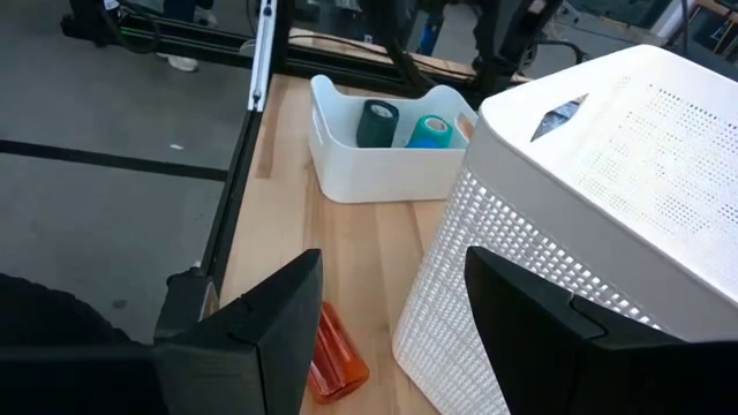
Q: Would you say the small white tray seen at 381,163 or the bottle seen at 336,357 is farther from the gripper's fingertips?
A: The small white tray
Q: Is the dark green roll seen at 375,120 within 24 centimeters of the gripper fingertips along a straight line?
A: No
Q: where is the small white tray seen at 381,163 relative to the teal roll seen at 432,129 in camera left/right, up/down, forward/back terms?
A: Left: 6.4 centimeters, down: 4.8 centimeters, back: 7.1 centimeters
